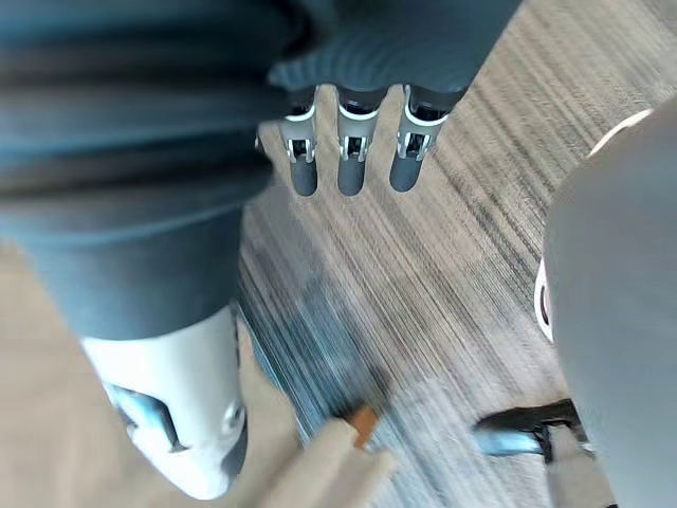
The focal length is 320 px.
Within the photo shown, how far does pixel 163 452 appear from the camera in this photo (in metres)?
0.08

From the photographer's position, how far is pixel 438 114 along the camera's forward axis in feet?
0.37

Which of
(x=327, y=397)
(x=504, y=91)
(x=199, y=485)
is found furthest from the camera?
(x=327, y=397)

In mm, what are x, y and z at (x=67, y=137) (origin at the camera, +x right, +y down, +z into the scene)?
(-36, -18, 44)

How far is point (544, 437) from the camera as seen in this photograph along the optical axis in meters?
0.51

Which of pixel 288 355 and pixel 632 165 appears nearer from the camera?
pixel 632 165

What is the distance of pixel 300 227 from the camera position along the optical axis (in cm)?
68.1

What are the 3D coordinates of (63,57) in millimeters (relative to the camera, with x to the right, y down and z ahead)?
(-33, -26, 39)

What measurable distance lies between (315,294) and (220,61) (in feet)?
2.06

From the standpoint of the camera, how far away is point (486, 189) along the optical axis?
55.7 cm

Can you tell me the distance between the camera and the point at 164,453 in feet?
0.27

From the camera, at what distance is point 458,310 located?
1.884 ft

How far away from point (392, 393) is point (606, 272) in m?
0.54

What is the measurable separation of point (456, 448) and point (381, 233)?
0.42m

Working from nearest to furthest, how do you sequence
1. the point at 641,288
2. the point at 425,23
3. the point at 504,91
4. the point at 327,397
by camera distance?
1. the point at 425,23
2. the point at 641,288
3. the point at 504,91
4. the point at 327,397

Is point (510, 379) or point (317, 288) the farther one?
point (317, 288)

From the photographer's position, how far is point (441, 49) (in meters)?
0.07

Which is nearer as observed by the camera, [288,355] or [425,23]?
[425,23]

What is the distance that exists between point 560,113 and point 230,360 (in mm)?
653

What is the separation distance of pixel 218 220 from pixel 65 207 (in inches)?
0.92

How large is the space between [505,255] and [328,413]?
1.499ft

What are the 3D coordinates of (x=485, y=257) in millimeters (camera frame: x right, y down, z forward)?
(272, -15, 559)

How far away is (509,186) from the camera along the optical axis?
54.4 centimetres
